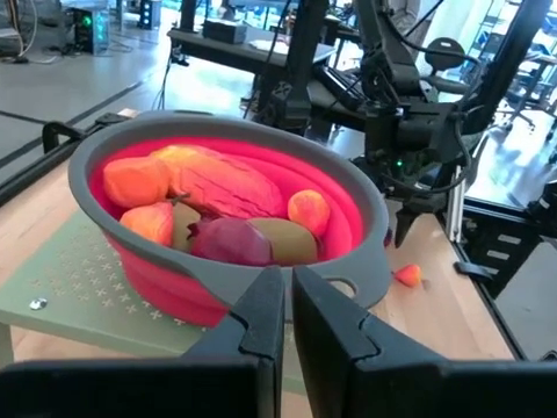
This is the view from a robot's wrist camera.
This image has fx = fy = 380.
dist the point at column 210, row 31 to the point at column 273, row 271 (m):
1.263
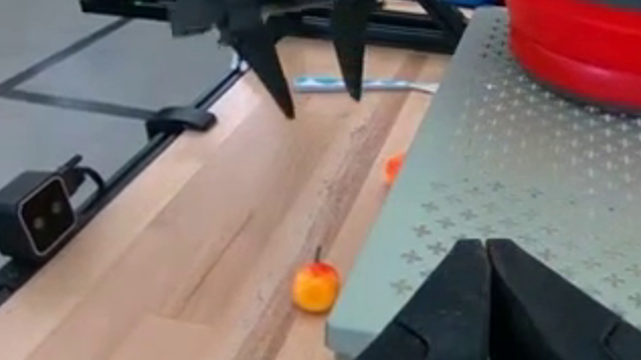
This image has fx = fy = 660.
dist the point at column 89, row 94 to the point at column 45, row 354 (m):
2.347
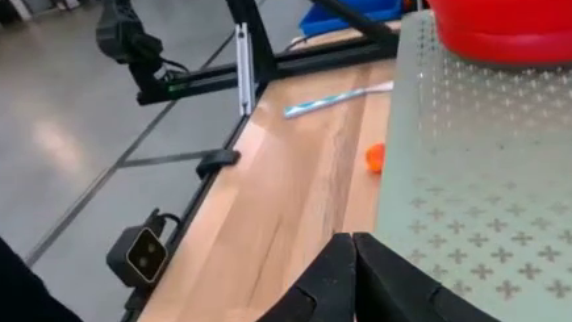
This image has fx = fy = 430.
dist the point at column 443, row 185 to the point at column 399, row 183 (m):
0.021
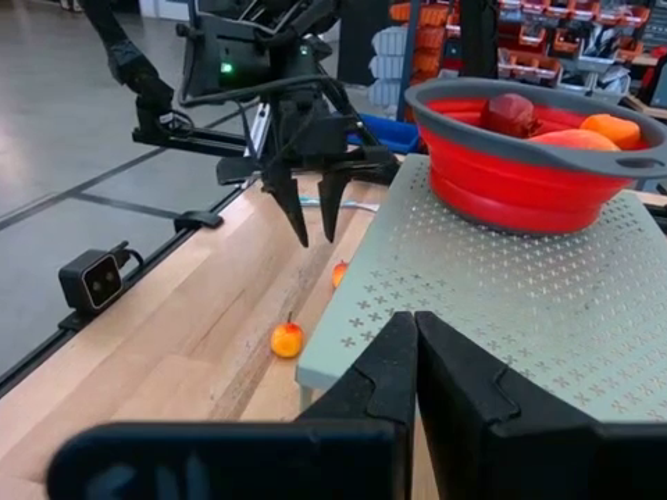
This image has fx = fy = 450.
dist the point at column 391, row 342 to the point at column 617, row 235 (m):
0.321
